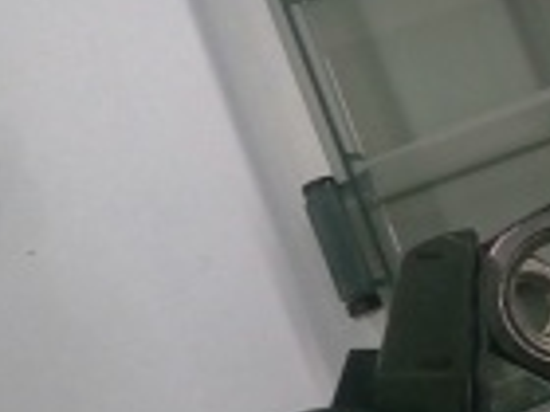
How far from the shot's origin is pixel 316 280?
186 mm

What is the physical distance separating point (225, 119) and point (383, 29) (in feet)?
0.129

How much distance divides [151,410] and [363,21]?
9.4 centimetres

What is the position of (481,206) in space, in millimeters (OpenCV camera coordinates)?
(45, 0, 182)

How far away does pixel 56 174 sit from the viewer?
19.7 cm

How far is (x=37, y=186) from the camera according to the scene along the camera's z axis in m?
0.198

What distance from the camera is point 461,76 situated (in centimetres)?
18.6

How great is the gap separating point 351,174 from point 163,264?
0.059 meters

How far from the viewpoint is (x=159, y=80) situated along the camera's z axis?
0.645ft

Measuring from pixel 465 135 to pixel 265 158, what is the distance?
0.185 feet

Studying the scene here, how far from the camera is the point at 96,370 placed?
0.190 metres

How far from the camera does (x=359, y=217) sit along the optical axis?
0.148 meters

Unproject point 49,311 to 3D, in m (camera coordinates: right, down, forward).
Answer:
(-0.045, 0.022, 0.194)

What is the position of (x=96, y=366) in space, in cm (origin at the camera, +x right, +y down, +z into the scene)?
(-3.5, 3.4, 19.1)

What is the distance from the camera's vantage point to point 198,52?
196 millimetres

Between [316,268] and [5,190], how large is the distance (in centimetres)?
6.7

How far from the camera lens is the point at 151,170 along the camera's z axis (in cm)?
19.4

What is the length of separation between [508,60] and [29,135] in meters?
0.104
